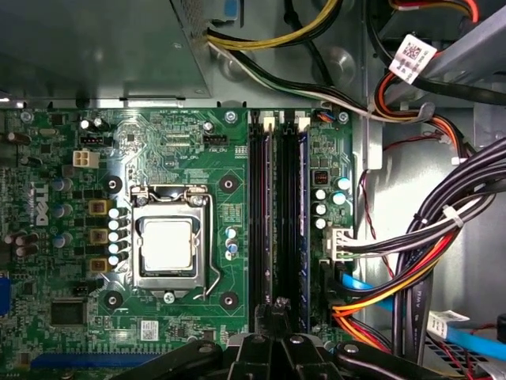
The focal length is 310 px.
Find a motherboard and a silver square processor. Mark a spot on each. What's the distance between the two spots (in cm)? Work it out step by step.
Motherboard: pixel (155, 223), depth ≈ 19.7 cm
Silver square processor: pixel (168, 237), depth ≈ 19.7 cm
Gap across the image ≈ 1.2 cm
Depth gap = 19.7 − 19.7 = 0.0 cm
Total distance = √(gap across the image² + depth gap²) = √(1.2² + 0.0²) = 1.2 cm
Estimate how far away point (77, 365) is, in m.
0.191
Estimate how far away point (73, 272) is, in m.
0.202
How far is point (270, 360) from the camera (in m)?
0.093
